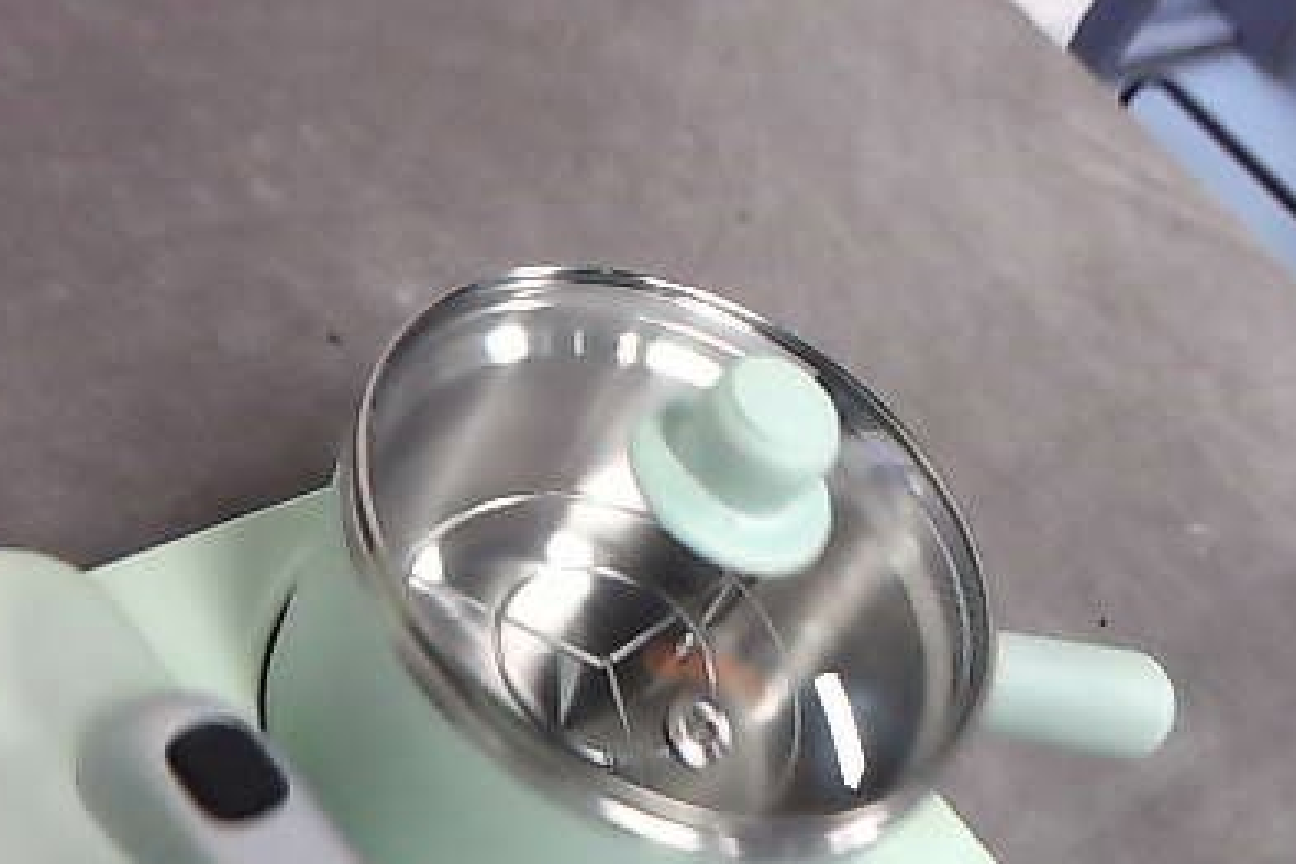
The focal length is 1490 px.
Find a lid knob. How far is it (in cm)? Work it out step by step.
Position in the image: (727, 460)
Edges: (668, 526), (840, 422)
Apparent span = sqrt((840 - 668)**2 + (526 - 422)**2) = 201 px
Actual span ~ 4.3 cm
Distance = focal length * actual span / apparent span = 1490 * 4.3 / 201 = 31.9 cm
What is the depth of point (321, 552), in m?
0.326
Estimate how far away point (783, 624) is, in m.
0.362
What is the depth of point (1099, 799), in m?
0.566
